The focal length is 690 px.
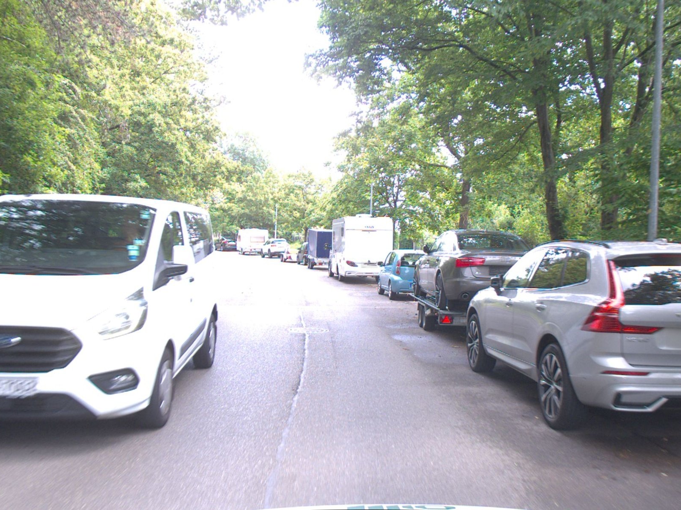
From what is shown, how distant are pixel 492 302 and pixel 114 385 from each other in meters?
4.57

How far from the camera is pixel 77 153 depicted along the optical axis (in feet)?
58.0

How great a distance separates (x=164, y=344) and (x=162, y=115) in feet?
67.3

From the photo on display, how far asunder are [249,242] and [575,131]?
52.6 metres

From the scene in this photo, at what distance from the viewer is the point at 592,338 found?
18.3 feet

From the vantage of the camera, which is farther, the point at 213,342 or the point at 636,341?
the point at 213,342

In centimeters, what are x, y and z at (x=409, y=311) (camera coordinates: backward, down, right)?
(-1737, 136, 175)

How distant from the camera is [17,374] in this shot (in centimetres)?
556

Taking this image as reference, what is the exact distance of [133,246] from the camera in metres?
7.64

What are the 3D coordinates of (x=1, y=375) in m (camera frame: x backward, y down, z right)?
(-5.19, 0.85, -2.50)

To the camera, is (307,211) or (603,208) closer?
(603,208)

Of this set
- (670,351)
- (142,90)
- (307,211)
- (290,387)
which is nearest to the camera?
(670,351)

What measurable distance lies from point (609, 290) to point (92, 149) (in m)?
18.1

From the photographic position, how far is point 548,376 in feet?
20.8

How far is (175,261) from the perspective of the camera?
6.47 meters

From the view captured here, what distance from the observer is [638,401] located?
527 cm

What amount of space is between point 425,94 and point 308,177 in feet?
147

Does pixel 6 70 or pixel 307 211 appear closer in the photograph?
pixel 6 70

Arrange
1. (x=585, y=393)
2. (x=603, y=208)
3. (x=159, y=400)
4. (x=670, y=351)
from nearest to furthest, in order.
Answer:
(x=670, y=351) < (x=585, y=393) < (x=159, y=400) < (x=603, y=208)

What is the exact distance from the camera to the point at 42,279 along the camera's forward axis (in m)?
5.90

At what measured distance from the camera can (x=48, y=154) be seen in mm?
14797

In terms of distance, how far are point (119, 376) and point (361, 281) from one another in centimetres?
2607

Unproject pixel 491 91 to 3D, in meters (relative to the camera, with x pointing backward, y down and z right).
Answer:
(-15.20, -3.48, 3.38)
